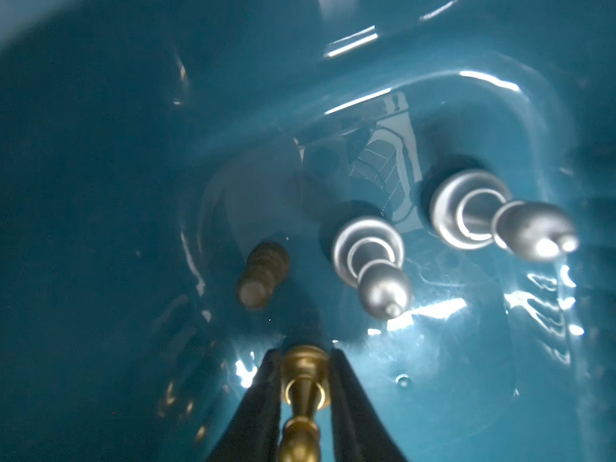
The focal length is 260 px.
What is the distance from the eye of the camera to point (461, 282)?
0.10 m

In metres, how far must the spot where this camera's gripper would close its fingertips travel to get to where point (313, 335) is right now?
0.01

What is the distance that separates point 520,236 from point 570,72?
0.150ft

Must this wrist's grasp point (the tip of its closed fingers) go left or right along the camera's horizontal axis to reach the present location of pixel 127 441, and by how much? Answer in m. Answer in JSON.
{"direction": "left", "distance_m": 0.048}

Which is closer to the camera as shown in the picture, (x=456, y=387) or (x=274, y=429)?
(x=274, y=429)

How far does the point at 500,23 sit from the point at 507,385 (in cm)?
11.8

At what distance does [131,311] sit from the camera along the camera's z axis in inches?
3.02

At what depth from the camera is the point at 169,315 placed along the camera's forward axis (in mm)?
89

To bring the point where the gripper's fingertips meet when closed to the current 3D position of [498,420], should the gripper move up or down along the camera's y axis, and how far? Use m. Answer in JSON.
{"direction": "down", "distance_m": 0.026}

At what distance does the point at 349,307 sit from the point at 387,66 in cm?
7.9

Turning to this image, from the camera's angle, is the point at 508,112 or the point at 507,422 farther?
the point at 507,422

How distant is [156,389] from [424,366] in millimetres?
96

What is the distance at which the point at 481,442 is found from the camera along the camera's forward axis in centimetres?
11.2

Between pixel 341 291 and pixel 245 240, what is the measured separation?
0.04 m

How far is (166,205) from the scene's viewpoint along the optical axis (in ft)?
0.29

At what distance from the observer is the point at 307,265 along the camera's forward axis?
0.323ft

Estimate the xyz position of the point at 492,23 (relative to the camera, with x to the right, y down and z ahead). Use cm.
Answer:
(4.8, -5.1, 6.5)

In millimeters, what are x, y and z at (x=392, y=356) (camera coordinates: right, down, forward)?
(33, 47, 106)

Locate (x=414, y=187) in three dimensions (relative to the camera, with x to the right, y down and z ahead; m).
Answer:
(0.036, -0.014, 0.089)

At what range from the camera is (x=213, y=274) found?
0.10 meters

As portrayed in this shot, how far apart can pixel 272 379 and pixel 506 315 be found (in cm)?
8.7

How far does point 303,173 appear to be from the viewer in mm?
90

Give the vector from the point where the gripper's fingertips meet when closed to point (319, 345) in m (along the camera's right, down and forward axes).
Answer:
(0.005, -0.003, 0.008)

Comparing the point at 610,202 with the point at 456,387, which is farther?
the point at 456,387

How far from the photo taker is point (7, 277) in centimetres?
5.0
